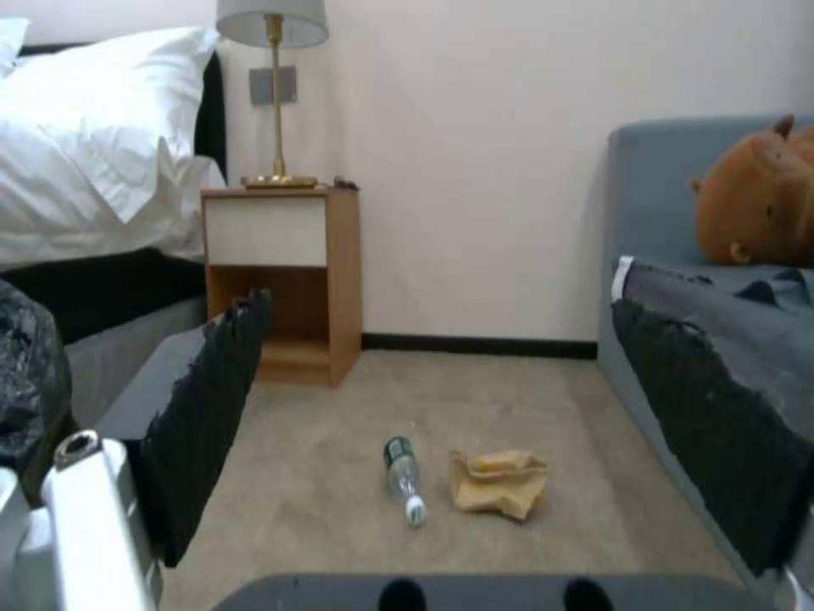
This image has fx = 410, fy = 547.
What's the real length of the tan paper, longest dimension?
Roughly 6.7 inches at its longest.

